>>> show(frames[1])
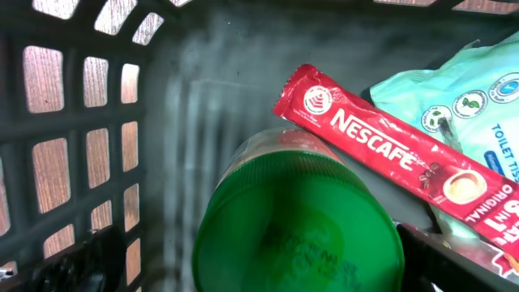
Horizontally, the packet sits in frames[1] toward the right.
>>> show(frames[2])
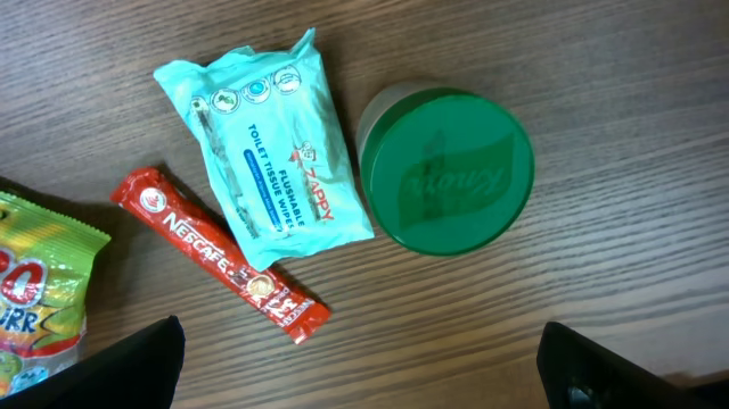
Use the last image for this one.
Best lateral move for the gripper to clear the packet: right.
